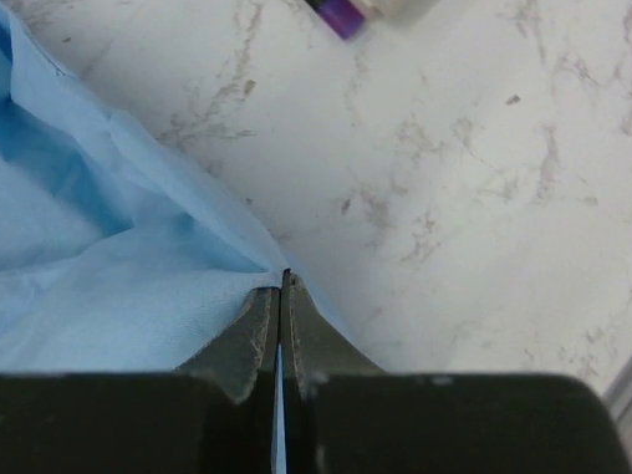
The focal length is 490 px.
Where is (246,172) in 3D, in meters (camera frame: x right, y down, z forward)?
(-0.057, -0.054, 0.400)

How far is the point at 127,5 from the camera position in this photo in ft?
1.272

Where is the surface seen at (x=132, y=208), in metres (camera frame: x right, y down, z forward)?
(-0.138, -0.022, 0.358)

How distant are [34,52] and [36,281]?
16.7 cm

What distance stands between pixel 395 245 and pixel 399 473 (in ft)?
1.277

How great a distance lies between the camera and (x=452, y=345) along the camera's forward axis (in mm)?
421

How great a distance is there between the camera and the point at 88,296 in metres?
0.341

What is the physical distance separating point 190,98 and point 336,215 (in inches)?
6.12

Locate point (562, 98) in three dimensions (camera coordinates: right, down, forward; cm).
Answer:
(21.7, -12.2, 43.4)

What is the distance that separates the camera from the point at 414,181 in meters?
0.417

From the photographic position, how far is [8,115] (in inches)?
14.24

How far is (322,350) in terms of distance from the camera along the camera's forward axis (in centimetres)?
8.9

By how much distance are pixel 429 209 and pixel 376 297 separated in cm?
8.8

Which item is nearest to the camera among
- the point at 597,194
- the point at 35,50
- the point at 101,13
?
the point at 35,50

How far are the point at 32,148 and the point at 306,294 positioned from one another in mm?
331

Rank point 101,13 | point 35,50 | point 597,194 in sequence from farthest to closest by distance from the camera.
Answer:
point 597,194 > point 101,13 > point 35,50

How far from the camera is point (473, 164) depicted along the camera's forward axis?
424 millimetres

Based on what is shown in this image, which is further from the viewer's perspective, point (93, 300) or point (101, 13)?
point (101, 13)

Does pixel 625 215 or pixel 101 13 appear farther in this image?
pixel 625 215

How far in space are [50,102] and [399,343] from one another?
33.4 centimetres

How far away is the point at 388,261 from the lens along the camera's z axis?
41.4cm

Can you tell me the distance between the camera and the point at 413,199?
417mm
